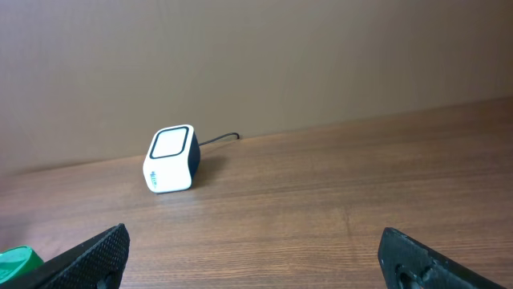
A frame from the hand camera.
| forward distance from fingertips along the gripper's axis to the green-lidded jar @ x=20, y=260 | 13.1 cm |
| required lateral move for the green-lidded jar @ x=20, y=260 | left |
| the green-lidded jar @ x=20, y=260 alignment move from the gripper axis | 25.7 cm left, then 16.3 cm down |
